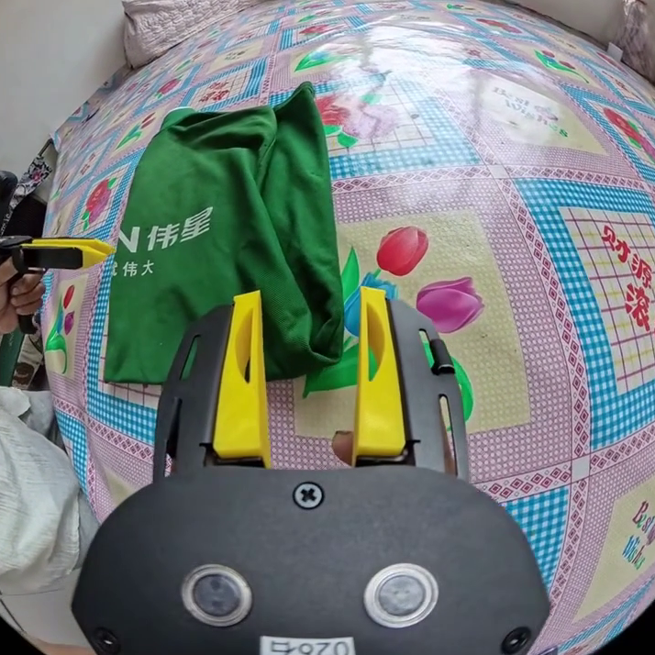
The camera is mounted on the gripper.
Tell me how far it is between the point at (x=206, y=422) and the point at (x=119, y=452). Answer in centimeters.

29.2 cm

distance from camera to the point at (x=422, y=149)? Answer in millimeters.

231 mm

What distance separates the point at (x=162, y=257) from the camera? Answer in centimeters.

25.9 cm

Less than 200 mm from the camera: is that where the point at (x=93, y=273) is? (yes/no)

no

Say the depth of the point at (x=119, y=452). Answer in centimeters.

22.7 cm

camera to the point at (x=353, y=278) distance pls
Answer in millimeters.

212 mm

